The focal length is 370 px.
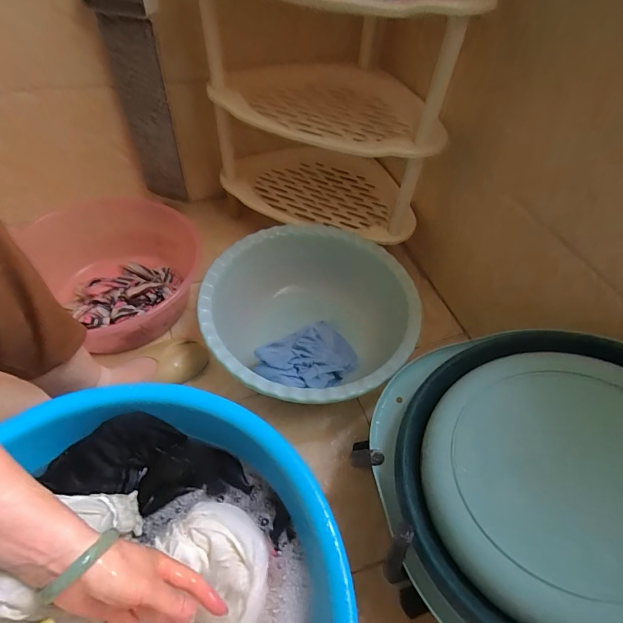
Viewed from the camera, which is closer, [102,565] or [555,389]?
[102,565]

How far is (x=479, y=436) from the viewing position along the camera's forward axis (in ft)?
1.386

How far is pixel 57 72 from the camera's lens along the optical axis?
2.298 ft

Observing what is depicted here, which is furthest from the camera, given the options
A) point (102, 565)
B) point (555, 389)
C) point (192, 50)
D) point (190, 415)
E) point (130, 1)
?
point (192, 50)

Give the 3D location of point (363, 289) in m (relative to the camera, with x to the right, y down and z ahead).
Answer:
(0.105, -0.043, 0.748)

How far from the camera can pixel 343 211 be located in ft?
2.899

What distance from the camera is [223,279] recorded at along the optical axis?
710mm

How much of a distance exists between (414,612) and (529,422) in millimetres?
296

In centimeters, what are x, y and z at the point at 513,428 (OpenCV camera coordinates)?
(22.6, 13.1, 41.5)

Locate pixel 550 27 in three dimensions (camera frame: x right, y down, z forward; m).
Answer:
(0.390, -0.463, 0.605)

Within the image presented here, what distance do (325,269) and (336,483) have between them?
1.318 feet

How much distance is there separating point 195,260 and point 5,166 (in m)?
0.419

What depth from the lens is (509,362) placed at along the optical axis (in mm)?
462

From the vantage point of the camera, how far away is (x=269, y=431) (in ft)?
1.519

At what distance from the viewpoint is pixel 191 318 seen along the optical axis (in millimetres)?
786

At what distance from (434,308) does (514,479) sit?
47.3cm

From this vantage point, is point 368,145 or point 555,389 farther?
point 368,145

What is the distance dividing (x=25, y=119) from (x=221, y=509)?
80.5cm

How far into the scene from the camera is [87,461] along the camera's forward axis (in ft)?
1.509

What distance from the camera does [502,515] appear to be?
371 millimetres

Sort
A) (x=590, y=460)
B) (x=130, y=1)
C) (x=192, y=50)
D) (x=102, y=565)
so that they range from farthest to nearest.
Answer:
(x=192, y=50) > (x=130, y=1) > (x=590, y=460) > (x=102, y=565)

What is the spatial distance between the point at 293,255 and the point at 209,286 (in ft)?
0.644

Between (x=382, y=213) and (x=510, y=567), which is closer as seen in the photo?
(x=510, y=567)
